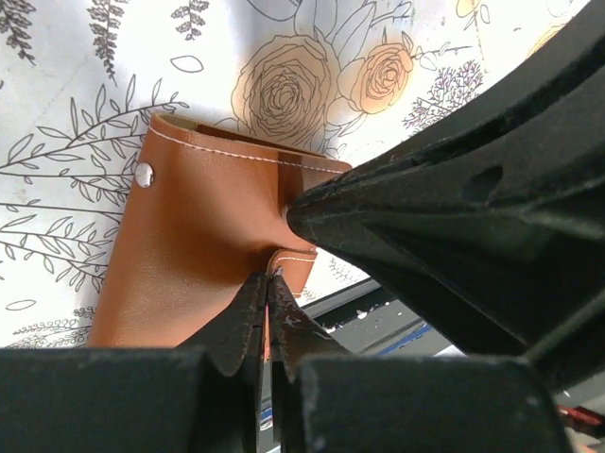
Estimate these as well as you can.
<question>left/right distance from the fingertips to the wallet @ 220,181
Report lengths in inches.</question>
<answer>0.5 inches left</answer>
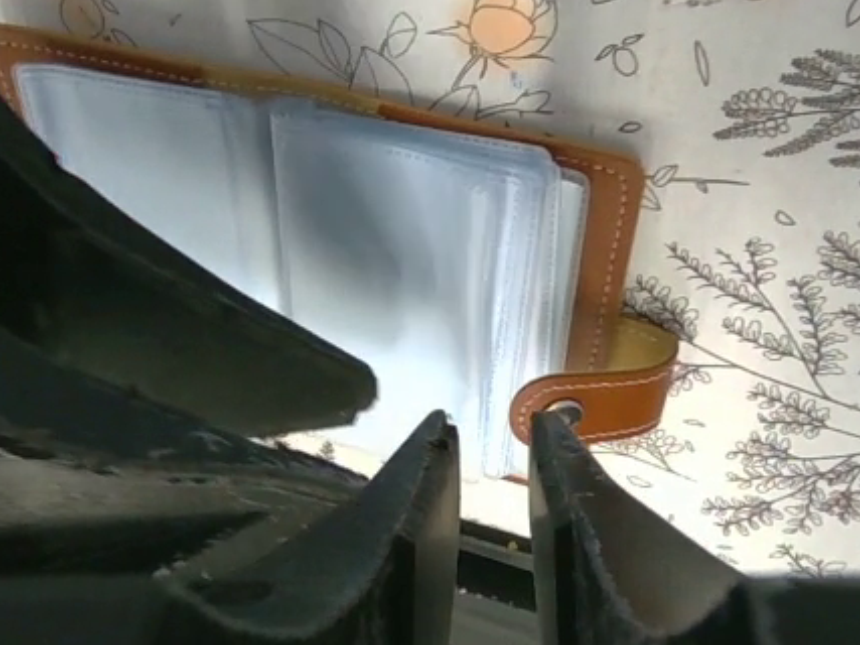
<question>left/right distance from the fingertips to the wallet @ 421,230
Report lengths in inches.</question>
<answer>0.6 inches left</answer>
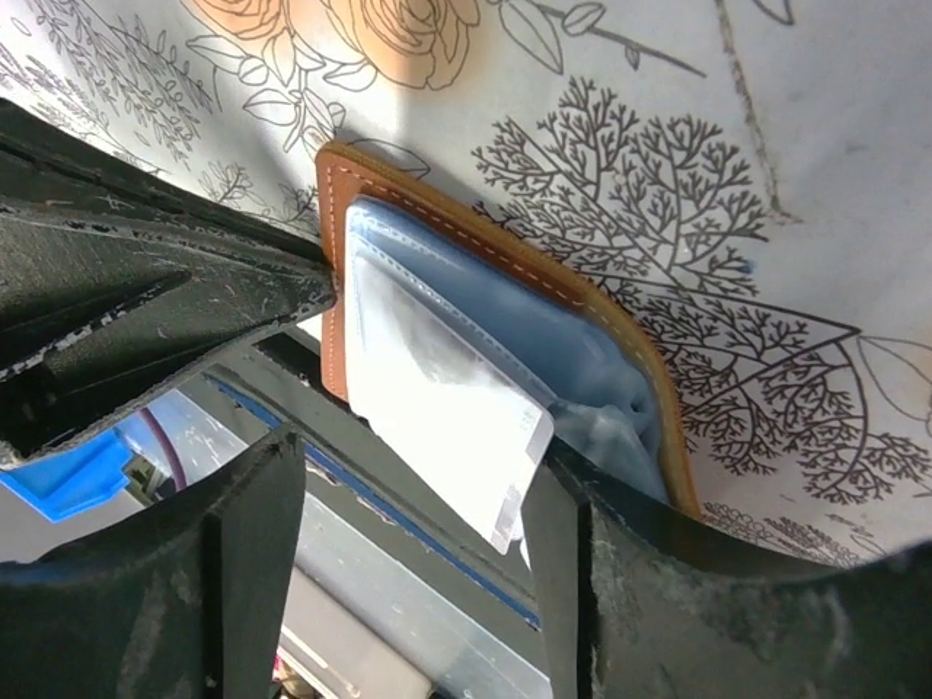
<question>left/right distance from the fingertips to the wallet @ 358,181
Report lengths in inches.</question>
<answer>0.4 inches left</answer>
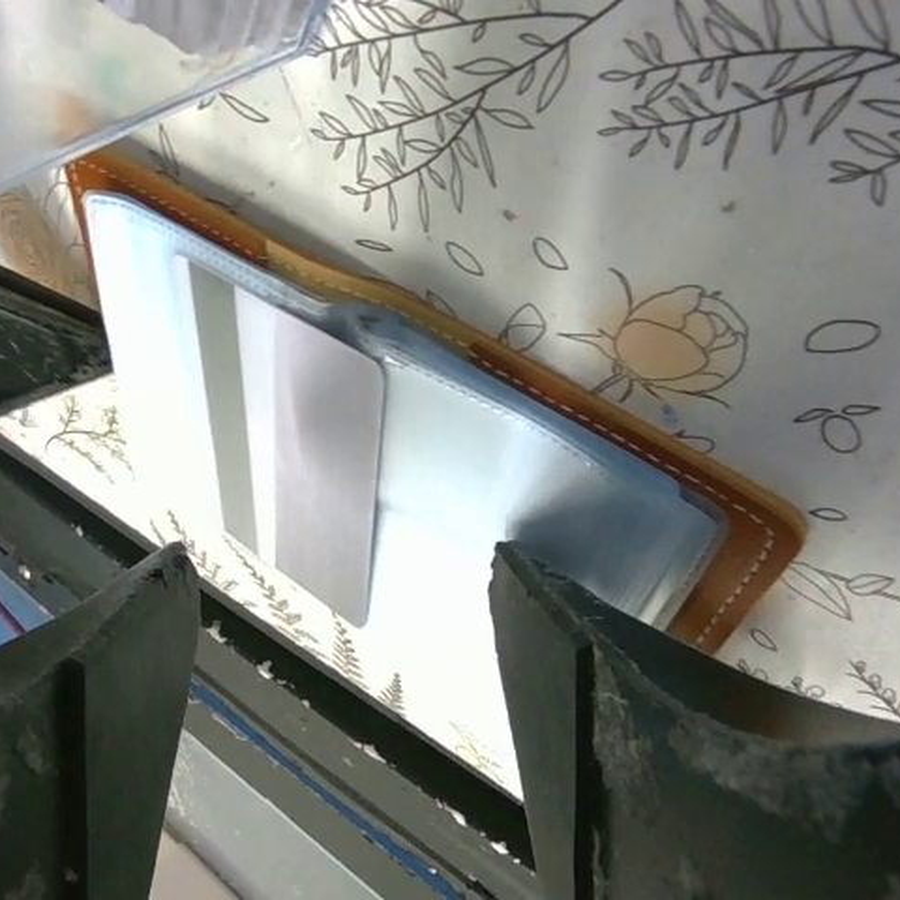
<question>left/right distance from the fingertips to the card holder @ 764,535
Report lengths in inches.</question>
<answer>2.4 inches right</answer>
